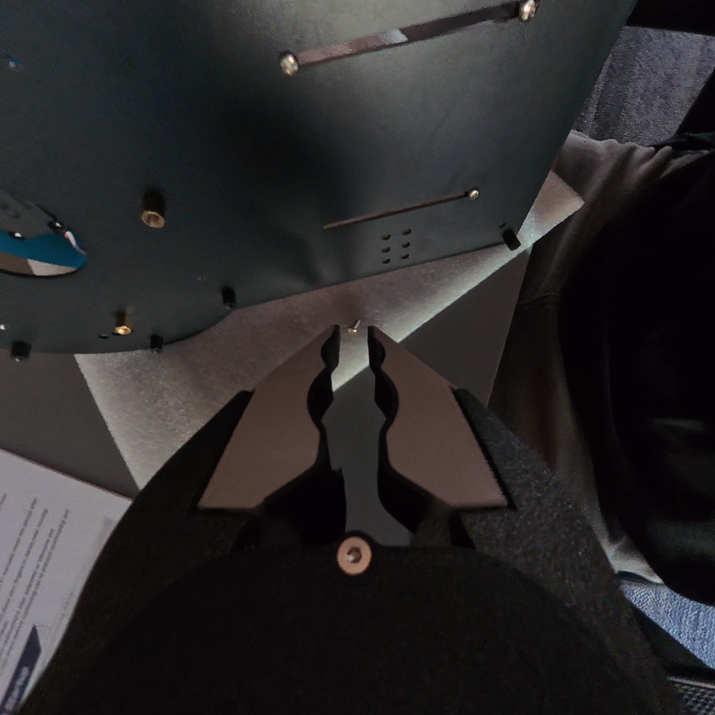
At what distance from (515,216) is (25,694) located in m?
0.334

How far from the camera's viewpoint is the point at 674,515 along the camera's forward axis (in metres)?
0.215

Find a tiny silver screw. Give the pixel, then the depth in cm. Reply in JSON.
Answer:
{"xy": [354, 326], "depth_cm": 16.5}

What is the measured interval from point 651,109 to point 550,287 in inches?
48.53

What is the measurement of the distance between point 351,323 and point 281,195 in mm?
72

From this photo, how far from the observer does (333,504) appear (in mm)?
152

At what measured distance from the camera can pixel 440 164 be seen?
0.116 metres

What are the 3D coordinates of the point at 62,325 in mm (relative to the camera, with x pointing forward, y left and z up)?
(144, 140, 15)

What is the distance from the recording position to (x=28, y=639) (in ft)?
0.501

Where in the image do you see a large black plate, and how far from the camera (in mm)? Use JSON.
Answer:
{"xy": [310, 153], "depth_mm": 102}

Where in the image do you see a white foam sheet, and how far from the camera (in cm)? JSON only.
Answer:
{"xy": [192, 380], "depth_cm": 16.8}

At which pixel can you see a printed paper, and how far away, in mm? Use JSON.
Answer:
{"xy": [36, 565], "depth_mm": 160}

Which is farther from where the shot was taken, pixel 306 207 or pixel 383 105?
pixel 306 207

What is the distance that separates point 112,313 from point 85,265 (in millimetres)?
31

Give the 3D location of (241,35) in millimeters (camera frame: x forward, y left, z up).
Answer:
(74, 28, 77)

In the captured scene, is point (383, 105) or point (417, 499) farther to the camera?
point (383, 105)

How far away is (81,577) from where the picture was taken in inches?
6.16

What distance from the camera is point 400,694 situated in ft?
0.124

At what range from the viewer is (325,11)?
0.073m

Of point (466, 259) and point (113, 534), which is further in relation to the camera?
point (466, 259)

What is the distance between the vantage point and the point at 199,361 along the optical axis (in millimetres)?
170
